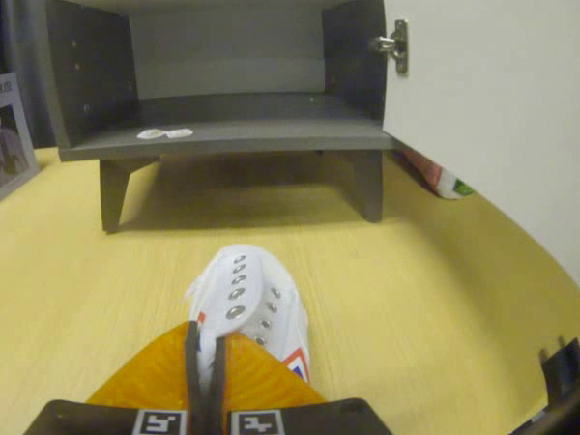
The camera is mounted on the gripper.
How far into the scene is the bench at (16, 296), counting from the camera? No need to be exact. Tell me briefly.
The bench at (16, 296) is at a depth of 22 cm.
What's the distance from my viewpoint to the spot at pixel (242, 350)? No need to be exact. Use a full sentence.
The scene depth at the spot at pixel (242, 350) is 12 cm.
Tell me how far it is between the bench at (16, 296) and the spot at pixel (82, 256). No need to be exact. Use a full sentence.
The distance of the bench at (16, 296) from the spot at pixel (82, 256) is about 9 cm.
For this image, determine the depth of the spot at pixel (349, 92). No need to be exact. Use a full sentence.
The scene depth at the spot at pixel (349, 92) is 42 cm.
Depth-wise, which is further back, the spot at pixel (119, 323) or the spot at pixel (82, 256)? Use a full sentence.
Given the spot at pixel (119, 323) and the spot at pixel (82, 256), the farther one from the lens is the spot at pixel (82, 256).
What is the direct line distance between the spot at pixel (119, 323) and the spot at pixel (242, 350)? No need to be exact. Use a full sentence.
distance from the spot at pixel (119, 323) to the spot at pixel (242, 350) is roughly 16 cm
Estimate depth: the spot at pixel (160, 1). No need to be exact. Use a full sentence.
From the lens, the spot at pixel (160, 1) is about 29 cm away.
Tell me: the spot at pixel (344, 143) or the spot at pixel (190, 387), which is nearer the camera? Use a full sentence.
Comparing how far the spot at pixel (344, 143) and the spot at pixel (190, 387) are from the camera, the nearer is the spot at pixel (190, 387).
